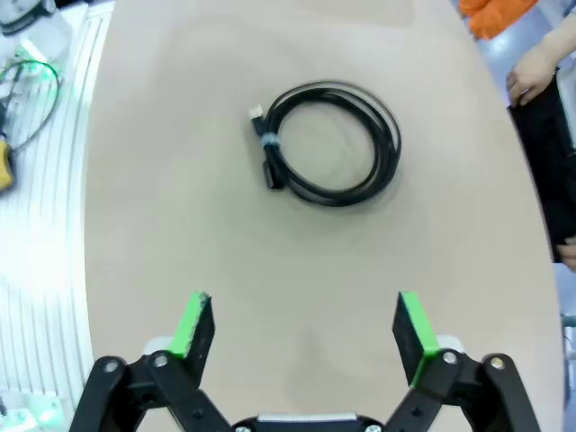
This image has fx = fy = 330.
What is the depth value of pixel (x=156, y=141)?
13.1 inches

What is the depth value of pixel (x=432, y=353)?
3.8 inches

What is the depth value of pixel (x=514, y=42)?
71.2 inches

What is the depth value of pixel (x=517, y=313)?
13.1 inches

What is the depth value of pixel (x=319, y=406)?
11.3 inches

